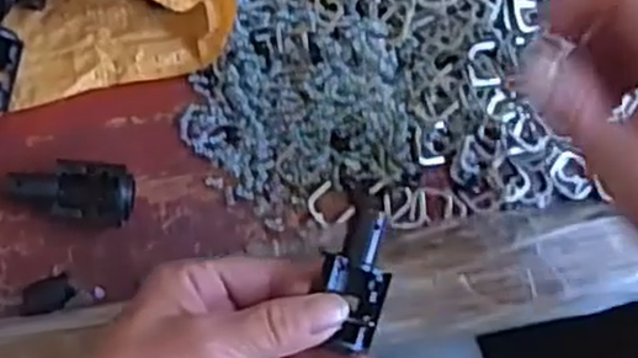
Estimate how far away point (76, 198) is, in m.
0.365
